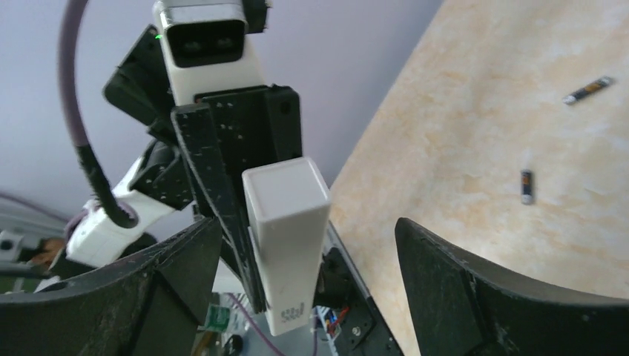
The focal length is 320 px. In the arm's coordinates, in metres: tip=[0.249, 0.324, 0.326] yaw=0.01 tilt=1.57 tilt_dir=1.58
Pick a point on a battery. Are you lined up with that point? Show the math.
Battery: at (527, 174)
Where the gripper would land if lowered straight down: (594, 330)
Offset right in the picture ≈ 0.020 m (as if seen from straight overhead; perspective puts the point's pixel left of the landing spot)
Offset up in the picture ≈ 0.168 m
Picture right, in the arm's axes = (cos(yaw), sin(yaw)) = (cos(0.01), sin(0.01)) = (1.000, 0.010)
Picture up, in the arm's axes = (-sin(yaw), cos(yaw)) = (-0.010, 1.000)
Move = offset right × picture right + offset up × picture up = 0.020 × (1.000, 0.010) + 0.168 × (-0.010, 1.000) = (0.018, 0.168) m
Goal = tip + move = (0.249, 0.324) + (0.018, 0.168) = (0.267, 0.492) m
Distance to move = √(0.018² + 0.168²) = 0.169 m
Lined up (within 0.02 m)? 0.169 ≥ 0.02, so no
